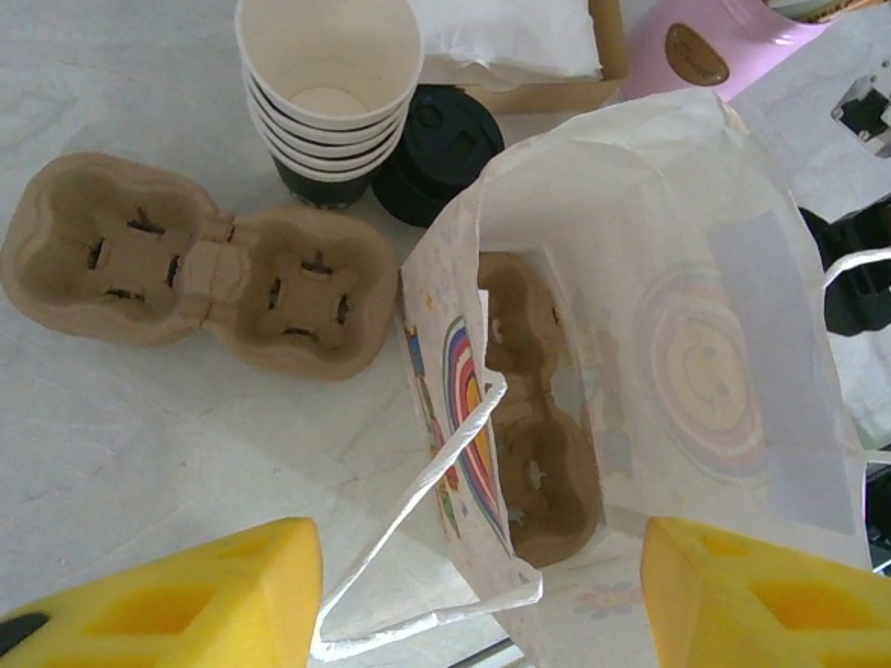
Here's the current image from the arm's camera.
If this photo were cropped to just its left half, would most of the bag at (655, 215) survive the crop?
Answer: no
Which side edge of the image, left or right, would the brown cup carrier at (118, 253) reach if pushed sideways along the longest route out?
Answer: right
